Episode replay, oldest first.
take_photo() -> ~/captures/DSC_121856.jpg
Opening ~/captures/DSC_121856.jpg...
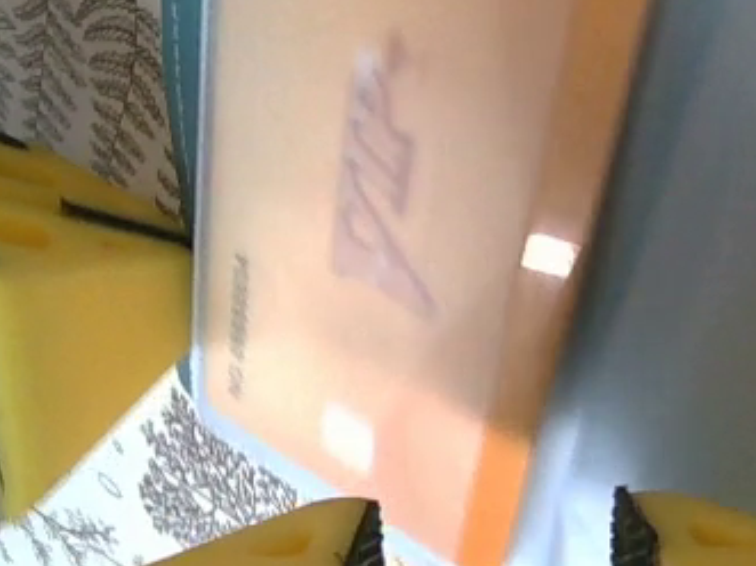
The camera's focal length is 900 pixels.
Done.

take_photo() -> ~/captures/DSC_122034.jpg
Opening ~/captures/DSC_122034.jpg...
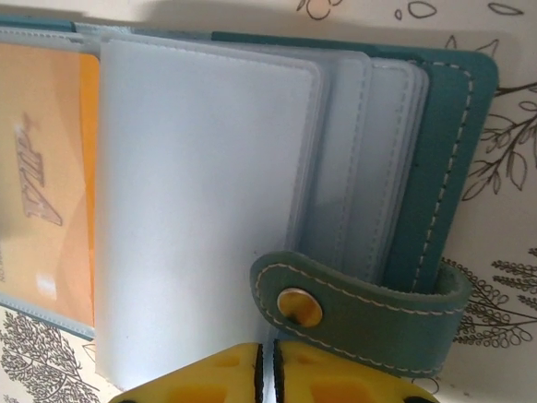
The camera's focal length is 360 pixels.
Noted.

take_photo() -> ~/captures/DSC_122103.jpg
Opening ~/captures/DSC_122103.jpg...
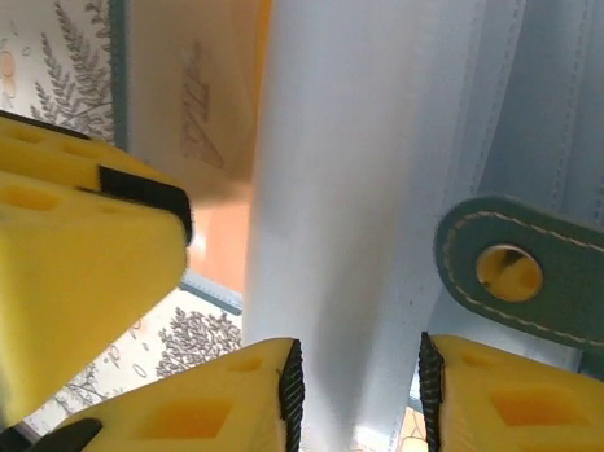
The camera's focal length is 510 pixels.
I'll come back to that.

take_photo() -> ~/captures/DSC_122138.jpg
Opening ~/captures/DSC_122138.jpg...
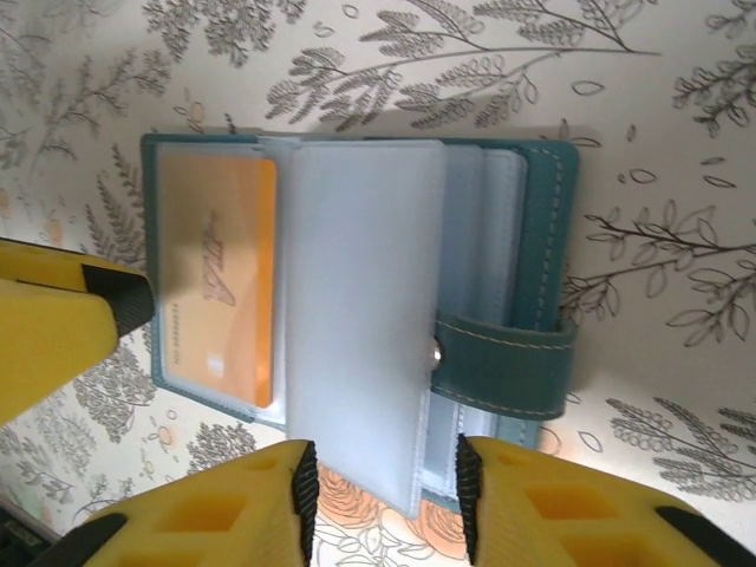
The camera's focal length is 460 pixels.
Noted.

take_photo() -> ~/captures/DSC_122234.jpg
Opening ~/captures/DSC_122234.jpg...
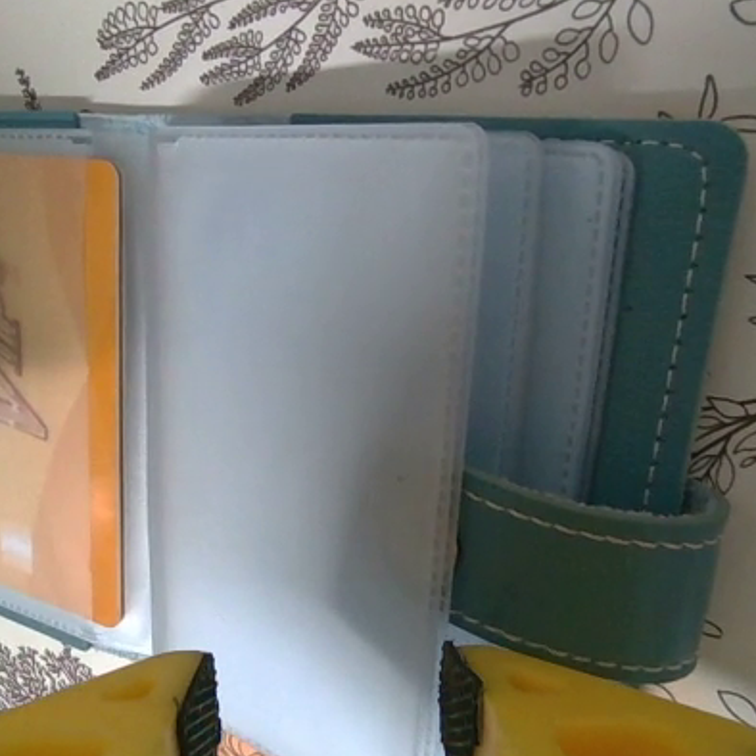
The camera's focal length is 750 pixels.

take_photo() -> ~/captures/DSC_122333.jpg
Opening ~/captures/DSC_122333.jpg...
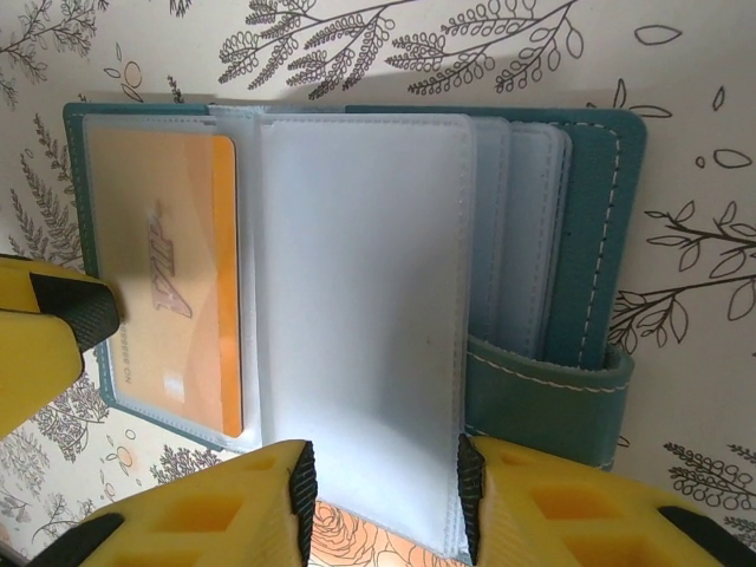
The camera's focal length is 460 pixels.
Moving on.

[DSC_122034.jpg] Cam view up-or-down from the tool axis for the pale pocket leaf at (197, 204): up
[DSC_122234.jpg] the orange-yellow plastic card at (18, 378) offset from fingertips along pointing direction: 5.8cm
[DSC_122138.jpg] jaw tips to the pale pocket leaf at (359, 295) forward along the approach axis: 3.8cm
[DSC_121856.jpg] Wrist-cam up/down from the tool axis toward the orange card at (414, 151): up
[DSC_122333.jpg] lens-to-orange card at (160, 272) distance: 13.3cm
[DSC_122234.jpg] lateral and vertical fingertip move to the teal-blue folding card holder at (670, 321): right by 3.9cm; up by 4.3cm
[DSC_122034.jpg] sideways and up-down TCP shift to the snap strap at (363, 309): right by 1.8cm; up by 2.7cm
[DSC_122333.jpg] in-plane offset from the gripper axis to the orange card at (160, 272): left by 6.5cm; up by 1.8cm
